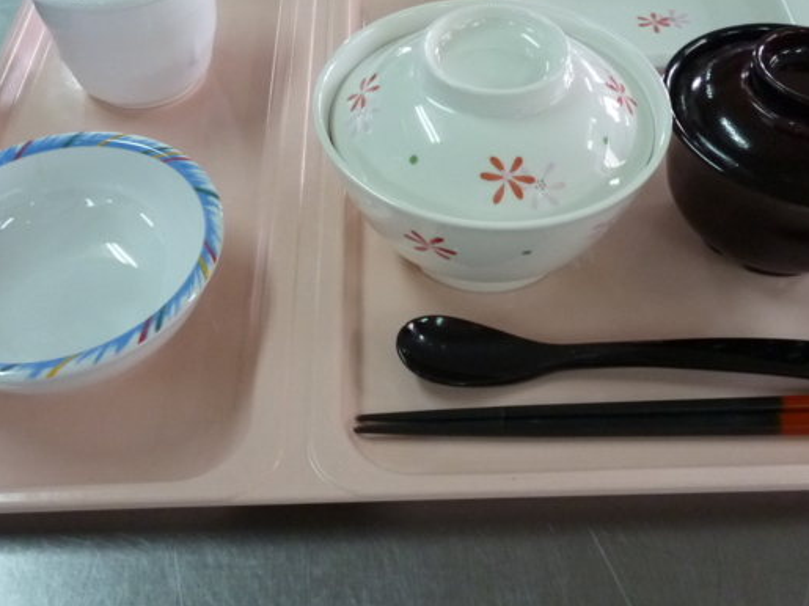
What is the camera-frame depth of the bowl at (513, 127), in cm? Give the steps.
Edges: (314, 125), (671, 125)
Real size parallel to the image plane ~ 13.7 cm
Apparent size = 671 - 314 = 357 px
Focal length ~ 1020 px
Distance = focal length * real size / apparent size = 1020 * 13.7 / 357 = 39.1 cm
